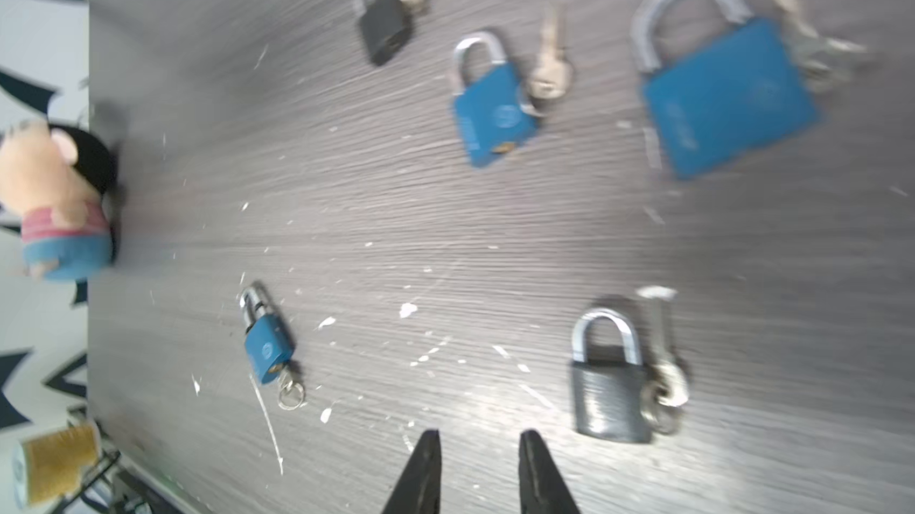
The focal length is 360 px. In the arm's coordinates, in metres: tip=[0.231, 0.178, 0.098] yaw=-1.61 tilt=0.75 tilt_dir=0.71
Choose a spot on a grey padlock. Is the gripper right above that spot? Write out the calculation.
Grey padlock: at (609, 389)
Spot straight below the gripper: (570, 371)
Error right in the image ≈ 0.017 m
Error up in the image ≈ -0.004 m
Image right, in the arm's axes = (cos(yaw), sin(yaw)) = (cos(-1.61), sin(-1.61)) = (-0.039, -0.999)
Image up, in the arm's axes = (-sin(yaw), cos(yaw)) = (0.999, -0.039)
Move = error right * image right + error up * image up = 0.017 * (-0.039, -0.999) + (-0.004) * (0.999, -0.039) = (-0.005, -0.017) m
Goal = tip + move = (0.231, 0.178) + (-0.005, -0.017) = (0.226, 0.161) m
Distance to move = sqrt((-0.005)^2 + (-0.017)^2) = 0.018 m
Lined up (within 0.02 m)? 0.018 < 0.02, so yes
